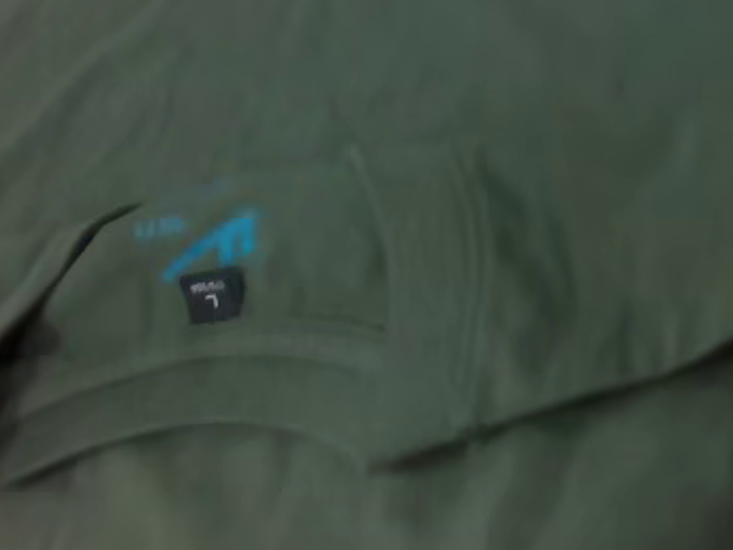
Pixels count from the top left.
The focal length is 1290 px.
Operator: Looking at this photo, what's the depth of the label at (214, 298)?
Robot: About 0.36m
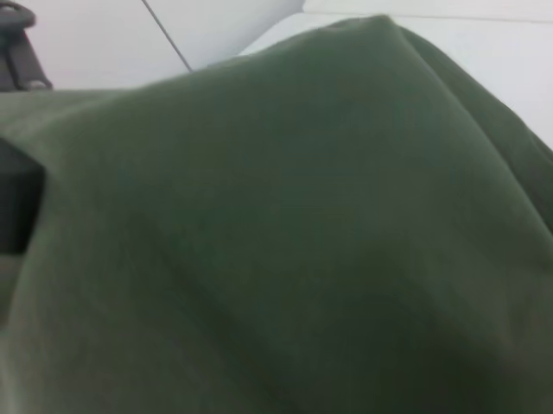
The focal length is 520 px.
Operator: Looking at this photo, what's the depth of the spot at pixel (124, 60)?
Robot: About 0.64m
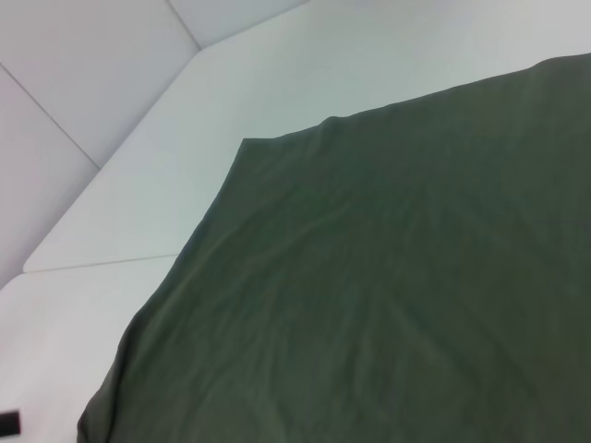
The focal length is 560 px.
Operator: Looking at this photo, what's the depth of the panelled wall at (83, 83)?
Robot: About 0.94m
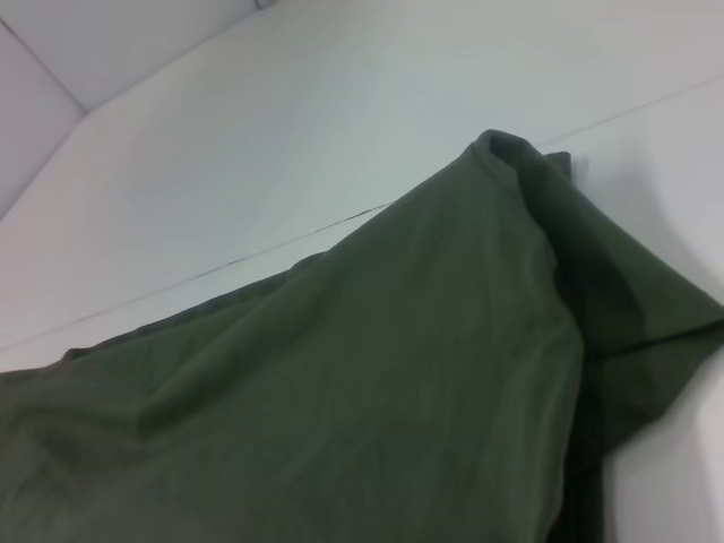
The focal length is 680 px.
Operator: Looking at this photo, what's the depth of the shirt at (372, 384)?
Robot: About 0.32m
